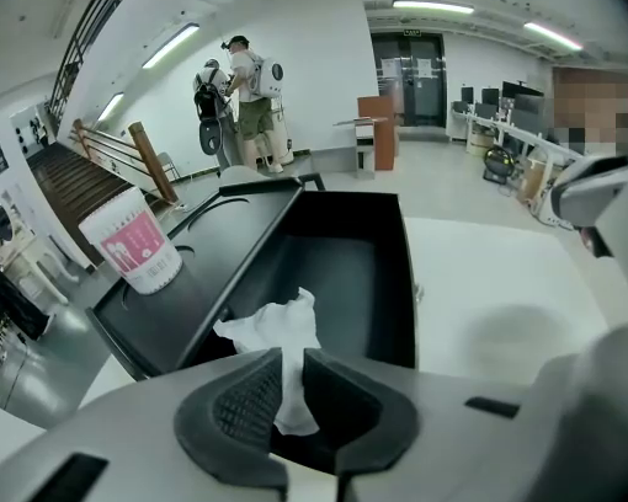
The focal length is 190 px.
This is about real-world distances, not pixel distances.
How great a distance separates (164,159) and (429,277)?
4770mm

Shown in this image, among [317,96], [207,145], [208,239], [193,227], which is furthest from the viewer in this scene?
[317,96]

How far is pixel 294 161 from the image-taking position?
255.2cm

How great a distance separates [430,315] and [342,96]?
298.4 cm

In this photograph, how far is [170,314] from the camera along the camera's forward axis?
0.101 meters

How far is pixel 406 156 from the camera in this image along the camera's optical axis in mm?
2990

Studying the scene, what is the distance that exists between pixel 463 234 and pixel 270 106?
2444mm

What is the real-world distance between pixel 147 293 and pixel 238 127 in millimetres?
2520

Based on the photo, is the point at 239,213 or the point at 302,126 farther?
the point at 302,126

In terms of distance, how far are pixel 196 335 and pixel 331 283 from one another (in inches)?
5.57

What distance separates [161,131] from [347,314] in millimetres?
4861

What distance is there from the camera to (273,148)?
7.177 feet

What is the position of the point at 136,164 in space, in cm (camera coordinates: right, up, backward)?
(-284.2, 146.6, -208.3)

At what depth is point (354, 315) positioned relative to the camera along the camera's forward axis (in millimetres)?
172

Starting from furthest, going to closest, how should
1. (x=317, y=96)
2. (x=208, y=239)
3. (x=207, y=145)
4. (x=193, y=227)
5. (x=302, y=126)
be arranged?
(x=302, y=126) > (x=317, y=96) > (x=207, y=145) > (x=193, y=227) > (x=208, y=239)

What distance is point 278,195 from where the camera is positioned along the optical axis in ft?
0.725

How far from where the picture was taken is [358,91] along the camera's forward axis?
82.14 inches

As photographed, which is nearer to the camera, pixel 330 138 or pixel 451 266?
pixel 451 266

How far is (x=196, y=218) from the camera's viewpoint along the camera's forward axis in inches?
8.41

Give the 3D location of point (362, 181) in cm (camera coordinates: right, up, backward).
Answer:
(64.9, 91.5, -236.7)

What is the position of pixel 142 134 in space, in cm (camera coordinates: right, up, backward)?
(-228.6, 164.1, -167.8)

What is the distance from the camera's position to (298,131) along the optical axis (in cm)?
255.8

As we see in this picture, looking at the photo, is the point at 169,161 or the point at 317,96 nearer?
the point at 317,96
